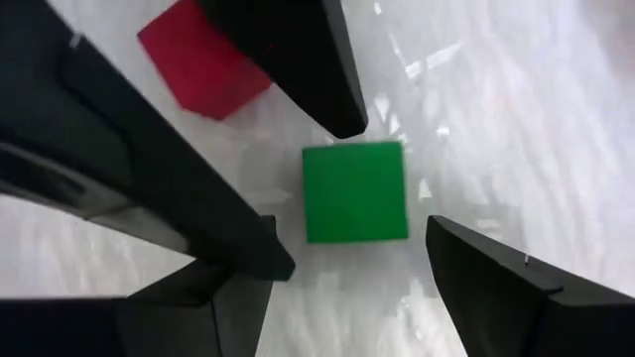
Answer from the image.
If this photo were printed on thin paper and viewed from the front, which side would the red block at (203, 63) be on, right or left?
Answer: Left.
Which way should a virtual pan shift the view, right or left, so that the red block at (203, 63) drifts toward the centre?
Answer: Left.
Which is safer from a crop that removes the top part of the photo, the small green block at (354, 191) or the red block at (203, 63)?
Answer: The small green block.
